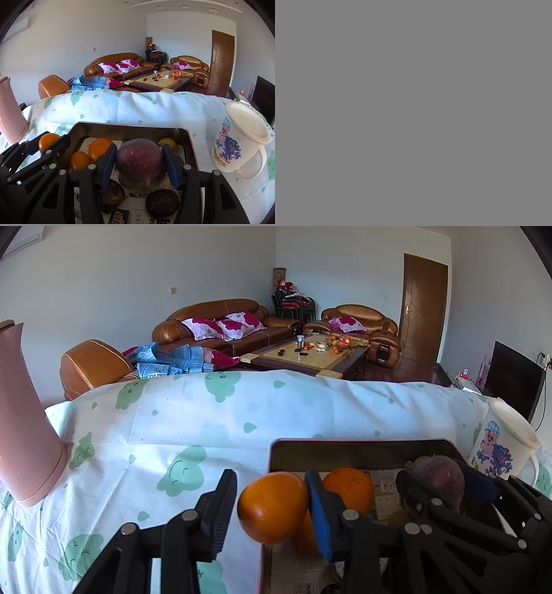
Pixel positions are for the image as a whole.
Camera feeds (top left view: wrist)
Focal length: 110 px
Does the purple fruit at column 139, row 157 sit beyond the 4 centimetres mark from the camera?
Yes
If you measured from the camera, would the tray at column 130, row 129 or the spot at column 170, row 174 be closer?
The spot at column 170, row 174
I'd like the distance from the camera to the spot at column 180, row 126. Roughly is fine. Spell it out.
Twenty centimetres
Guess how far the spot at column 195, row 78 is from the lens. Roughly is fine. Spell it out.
Two hundred fifty centimetres
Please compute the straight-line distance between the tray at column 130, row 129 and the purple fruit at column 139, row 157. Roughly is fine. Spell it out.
Nine centimetres
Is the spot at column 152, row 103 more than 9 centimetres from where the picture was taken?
Yes
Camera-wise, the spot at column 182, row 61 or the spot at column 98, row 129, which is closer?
The spot at column 98, row 129
